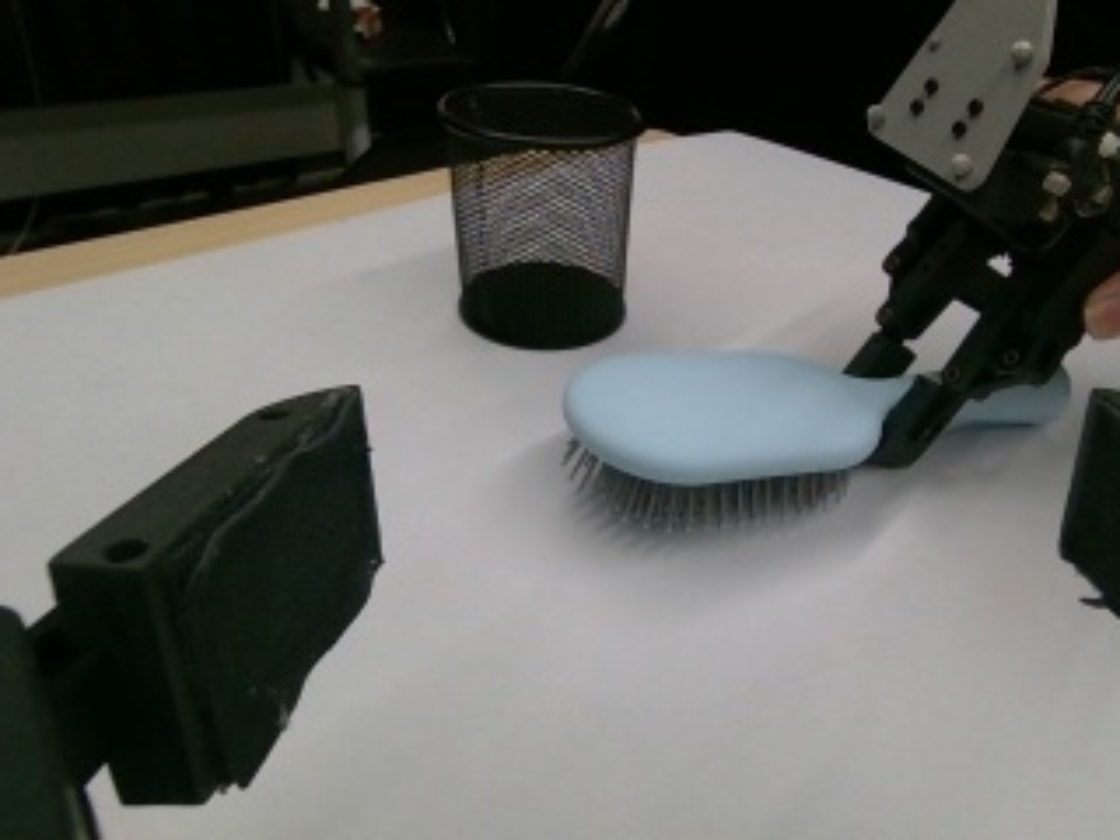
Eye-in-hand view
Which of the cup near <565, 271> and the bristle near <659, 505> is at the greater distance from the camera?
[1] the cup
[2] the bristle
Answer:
[1]
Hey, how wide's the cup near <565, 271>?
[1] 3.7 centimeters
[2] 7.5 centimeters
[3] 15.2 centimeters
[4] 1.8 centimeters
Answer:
[2]
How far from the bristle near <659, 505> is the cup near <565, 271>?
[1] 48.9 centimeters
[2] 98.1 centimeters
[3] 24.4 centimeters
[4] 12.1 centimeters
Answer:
[4]
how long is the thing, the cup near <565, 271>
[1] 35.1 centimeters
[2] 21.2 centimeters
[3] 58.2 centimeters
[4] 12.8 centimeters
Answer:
[4]
